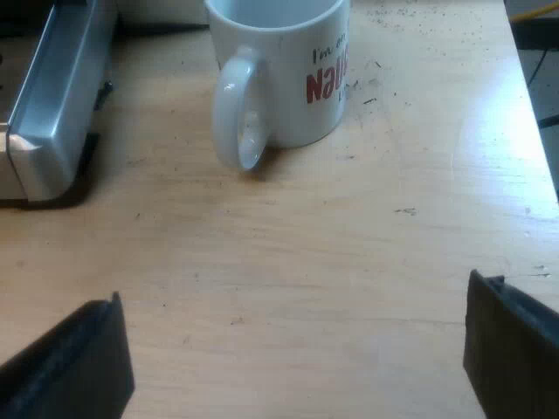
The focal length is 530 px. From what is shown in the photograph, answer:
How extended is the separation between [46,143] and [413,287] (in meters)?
0.22

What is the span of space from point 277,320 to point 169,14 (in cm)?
25.6

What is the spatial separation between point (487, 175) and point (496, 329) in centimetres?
25.3

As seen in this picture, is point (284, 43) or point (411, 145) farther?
point (411, 145)

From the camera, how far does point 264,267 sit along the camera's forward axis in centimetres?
30.6

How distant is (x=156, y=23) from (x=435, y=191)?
0.25 m

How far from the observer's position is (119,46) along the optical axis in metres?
0.42

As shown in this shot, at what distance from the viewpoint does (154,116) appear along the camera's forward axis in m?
0.38

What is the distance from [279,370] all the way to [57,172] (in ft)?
0.56

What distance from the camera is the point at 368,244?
12.22 inches

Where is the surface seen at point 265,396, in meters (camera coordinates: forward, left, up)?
(0.268, 0.011, -0.089)

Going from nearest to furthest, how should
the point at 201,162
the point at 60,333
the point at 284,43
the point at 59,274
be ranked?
the point at 60,333 < the point at 284,43 < the point at 59,274 < the point at 201,162

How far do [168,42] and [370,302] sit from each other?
261 mm

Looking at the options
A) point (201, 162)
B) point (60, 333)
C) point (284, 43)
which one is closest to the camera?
point (60, 333)

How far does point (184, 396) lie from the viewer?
0.27 metres

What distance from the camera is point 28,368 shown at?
0.08m

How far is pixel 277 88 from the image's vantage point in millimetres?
304

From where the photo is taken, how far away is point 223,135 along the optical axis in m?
0.29

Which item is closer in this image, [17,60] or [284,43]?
[284,43]

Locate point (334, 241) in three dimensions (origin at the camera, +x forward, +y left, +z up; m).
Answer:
(0.313, -0.028, -0.013)

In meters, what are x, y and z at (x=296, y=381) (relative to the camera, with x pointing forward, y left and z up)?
(0.271, -0.005, -0.082)

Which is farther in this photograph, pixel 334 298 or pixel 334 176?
pixel 334 176

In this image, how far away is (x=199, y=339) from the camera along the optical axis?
0.29 metres
